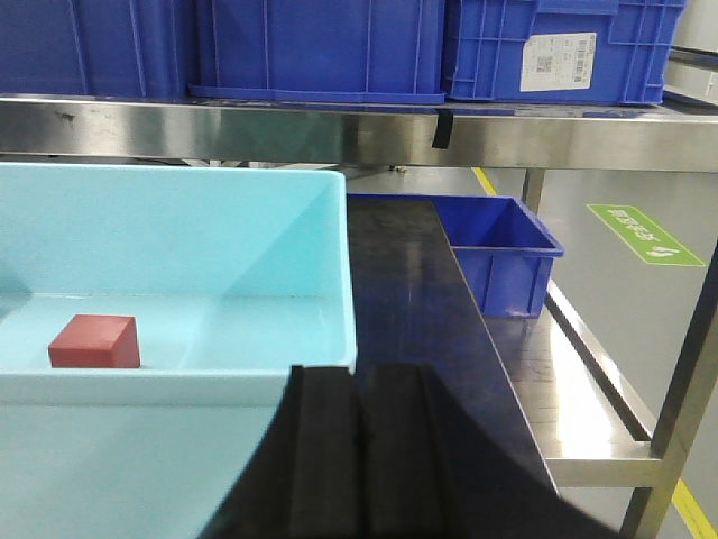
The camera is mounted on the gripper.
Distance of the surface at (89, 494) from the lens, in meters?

0.207 meters

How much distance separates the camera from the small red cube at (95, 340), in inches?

10.9 inches

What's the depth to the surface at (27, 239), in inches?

15.5 inches

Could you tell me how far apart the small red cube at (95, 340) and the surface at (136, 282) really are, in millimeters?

138 millimeters

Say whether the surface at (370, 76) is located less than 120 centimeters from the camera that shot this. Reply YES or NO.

YES

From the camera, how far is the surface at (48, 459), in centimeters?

19.5 centimeters

